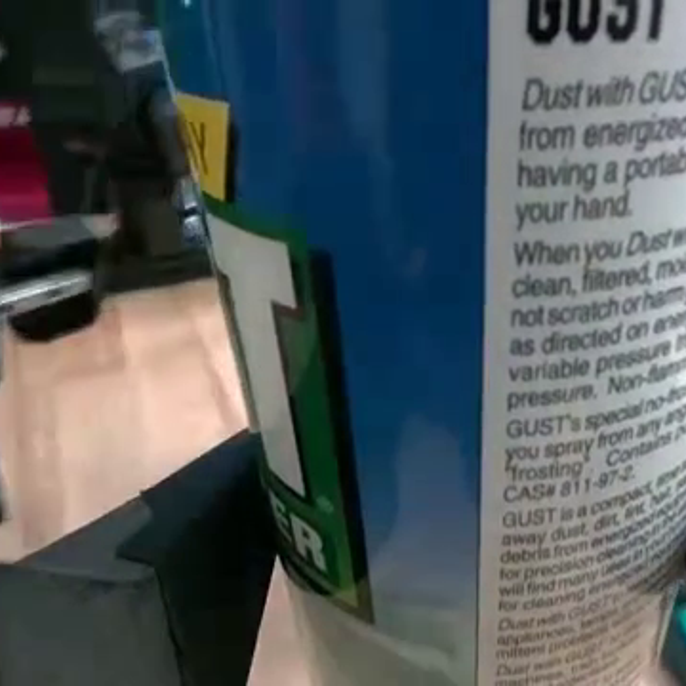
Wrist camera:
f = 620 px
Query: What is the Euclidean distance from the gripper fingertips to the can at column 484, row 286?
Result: I'd put it at 6.4 cm.
